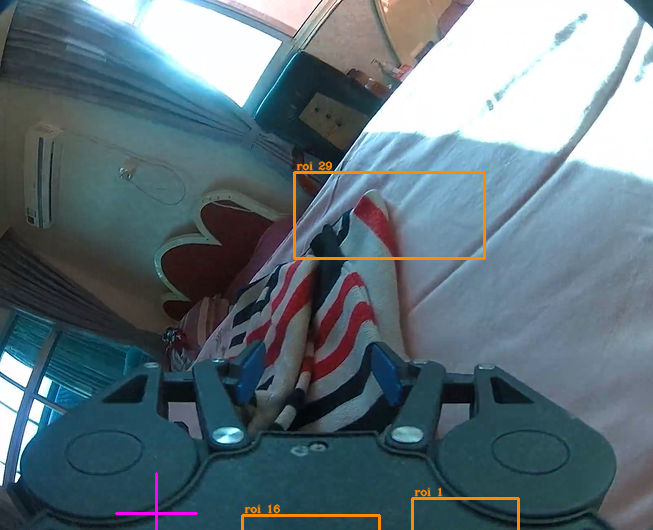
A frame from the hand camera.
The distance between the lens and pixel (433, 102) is 0.3m.
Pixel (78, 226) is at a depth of 1.9m.
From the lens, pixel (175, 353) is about 1.9m away.
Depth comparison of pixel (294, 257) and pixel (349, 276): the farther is pixel (294, 257).
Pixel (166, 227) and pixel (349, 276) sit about 2.1m from each other.
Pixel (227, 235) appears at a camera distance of 1.9m.
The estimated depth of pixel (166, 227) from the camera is 1.9m.
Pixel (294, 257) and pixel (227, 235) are 1.6m apart.
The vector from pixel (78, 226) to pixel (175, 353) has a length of 1.3m.
